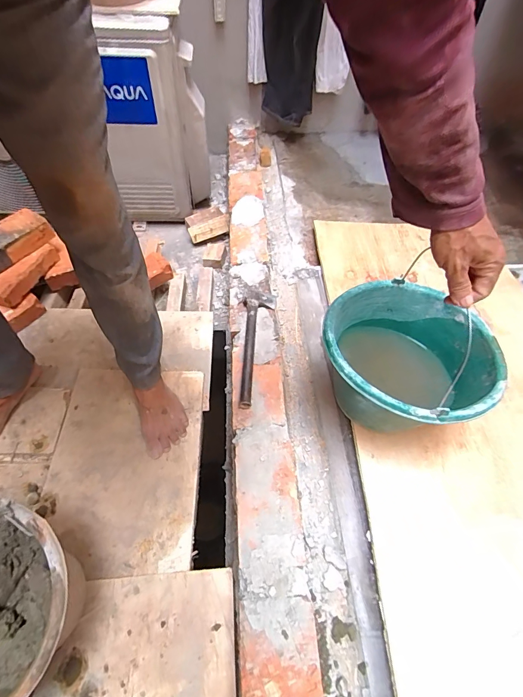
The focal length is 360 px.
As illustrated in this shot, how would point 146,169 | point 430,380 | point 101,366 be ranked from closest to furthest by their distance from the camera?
1. point 430,380
2. point 101,366
3. point 146,169

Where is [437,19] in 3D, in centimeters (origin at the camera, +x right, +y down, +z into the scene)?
(12.9, -24.2, 26.8)

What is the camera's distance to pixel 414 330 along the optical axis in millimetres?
693

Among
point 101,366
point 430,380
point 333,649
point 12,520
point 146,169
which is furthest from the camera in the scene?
point 146,169

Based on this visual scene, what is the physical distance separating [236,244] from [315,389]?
42.7 centimetres

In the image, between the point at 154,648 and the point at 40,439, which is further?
the point at 40,439

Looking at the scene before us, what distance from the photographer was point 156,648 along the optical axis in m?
0.55

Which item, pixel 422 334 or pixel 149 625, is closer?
pixel 149 625

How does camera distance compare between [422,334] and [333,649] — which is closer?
[333,649]

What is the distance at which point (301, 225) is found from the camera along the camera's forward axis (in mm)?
1076

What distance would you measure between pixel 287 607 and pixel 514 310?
2.731 feet

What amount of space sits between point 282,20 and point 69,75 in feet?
3.33

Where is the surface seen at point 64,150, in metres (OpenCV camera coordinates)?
(-0.226, -0.226, 0.401)

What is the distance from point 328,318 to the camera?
58.1 cm

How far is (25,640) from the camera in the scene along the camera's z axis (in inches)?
18.57

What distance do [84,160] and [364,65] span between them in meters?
0.32

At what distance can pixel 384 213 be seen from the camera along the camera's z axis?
1.13m

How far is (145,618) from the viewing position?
0.57 meters

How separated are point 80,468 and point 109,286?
39.5 centimetres

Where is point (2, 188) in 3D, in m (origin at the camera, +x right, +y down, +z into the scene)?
(-0.813, -0.500, 1.093)

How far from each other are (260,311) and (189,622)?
0.57m

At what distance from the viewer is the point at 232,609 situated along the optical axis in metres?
0.58

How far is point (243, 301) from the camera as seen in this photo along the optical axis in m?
0.79
